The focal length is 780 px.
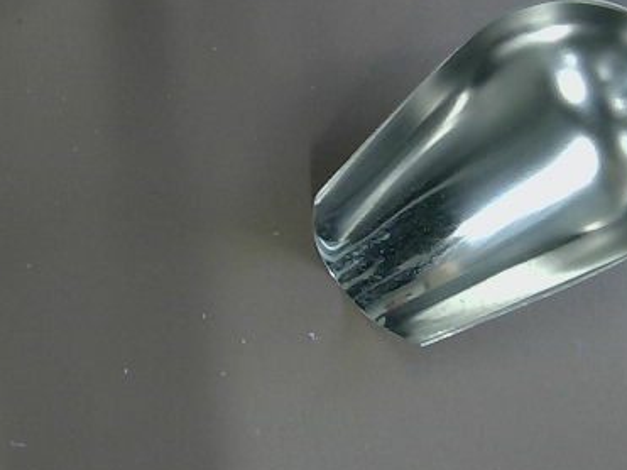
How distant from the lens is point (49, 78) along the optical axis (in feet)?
1.010

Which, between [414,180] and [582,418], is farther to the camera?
[582,418]

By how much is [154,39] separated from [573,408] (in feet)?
0.733

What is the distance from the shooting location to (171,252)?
313mm

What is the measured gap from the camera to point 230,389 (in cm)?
31.7

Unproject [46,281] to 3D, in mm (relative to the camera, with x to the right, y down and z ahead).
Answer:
(-106, 18, 314)

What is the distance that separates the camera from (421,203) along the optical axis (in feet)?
0.967

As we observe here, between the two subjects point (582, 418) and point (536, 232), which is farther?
point (582, 418)

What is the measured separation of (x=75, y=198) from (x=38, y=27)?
6.9 cm

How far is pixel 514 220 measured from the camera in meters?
0.291

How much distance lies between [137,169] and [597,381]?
0.665ft

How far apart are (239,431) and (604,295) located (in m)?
0.156

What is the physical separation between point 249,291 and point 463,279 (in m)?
0.085

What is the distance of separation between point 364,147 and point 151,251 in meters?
0.095

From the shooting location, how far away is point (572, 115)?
0.931 feet

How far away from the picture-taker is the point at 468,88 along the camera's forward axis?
281mm

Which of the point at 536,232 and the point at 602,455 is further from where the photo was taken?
the point at 602,455

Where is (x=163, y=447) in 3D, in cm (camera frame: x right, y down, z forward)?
(-6.0, 8.4, 31.8)

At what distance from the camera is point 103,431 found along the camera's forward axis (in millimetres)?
318

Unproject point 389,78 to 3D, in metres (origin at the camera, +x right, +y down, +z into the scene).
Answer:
(0.030, -0.063, 0.309)

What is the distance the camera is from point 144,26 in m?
0.307
